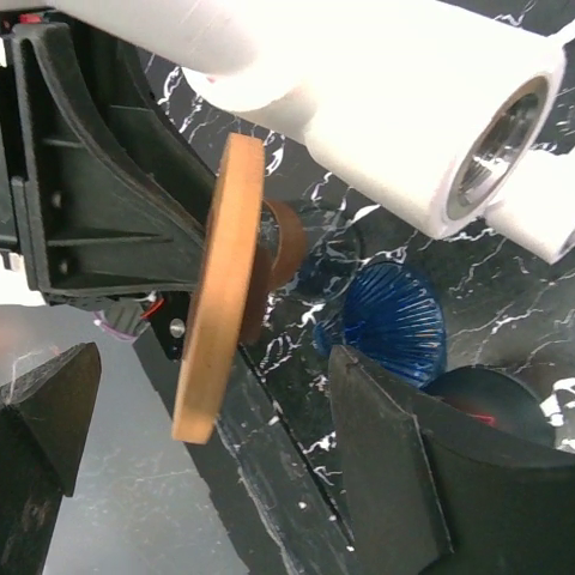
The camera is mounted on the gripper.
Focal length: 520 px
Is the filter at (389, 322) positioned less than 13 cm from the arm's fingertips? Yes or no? no
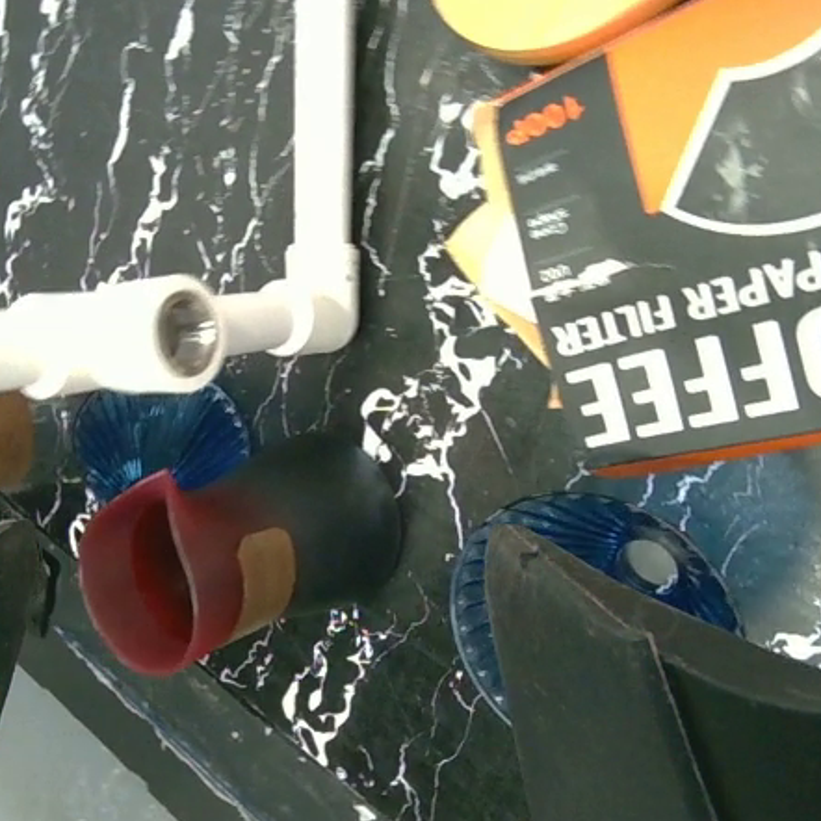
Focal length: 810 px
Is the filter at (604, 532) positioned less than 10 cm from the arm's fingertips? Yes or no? no
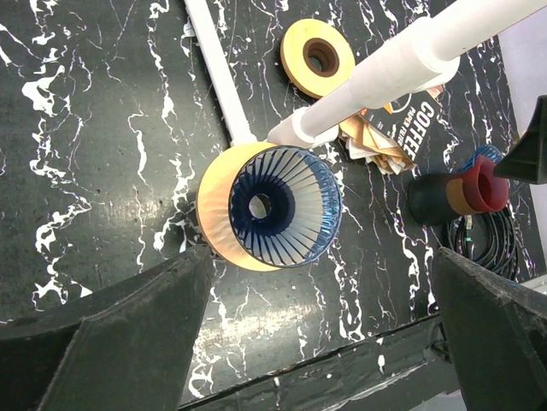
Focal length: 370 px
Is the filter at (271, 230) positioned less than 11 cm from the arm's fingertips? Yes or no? no
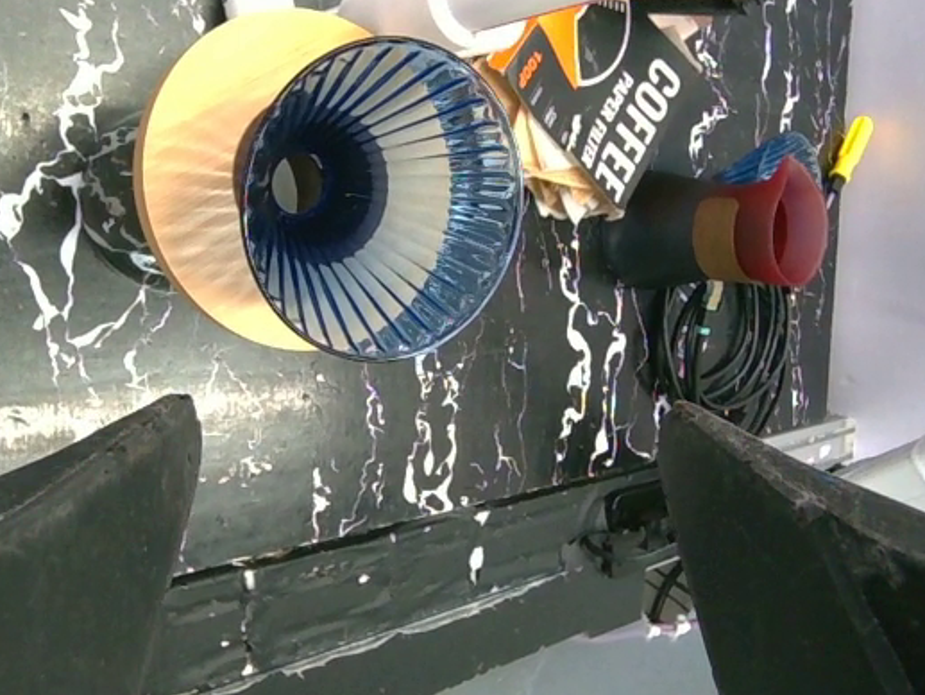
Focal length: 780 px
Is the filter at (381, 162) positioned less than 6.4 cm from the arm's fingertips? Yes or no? no
